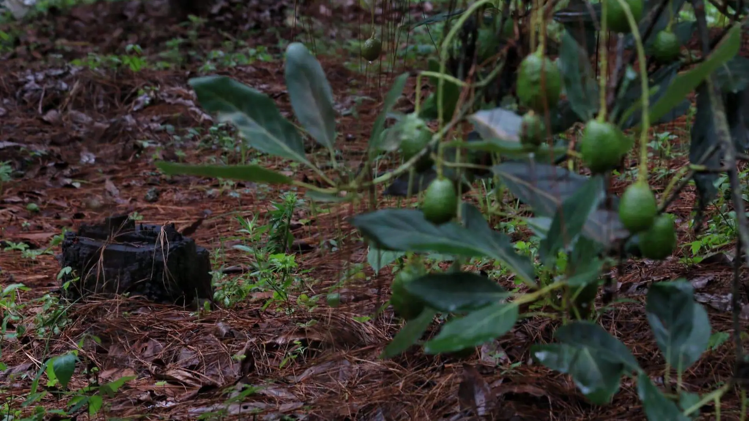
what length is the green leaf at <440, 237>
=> 0.189 metres
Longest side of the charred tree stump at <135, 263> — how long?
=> 0.323 metres
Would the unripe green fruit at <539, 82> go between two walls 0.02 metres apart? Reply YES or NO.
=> NO
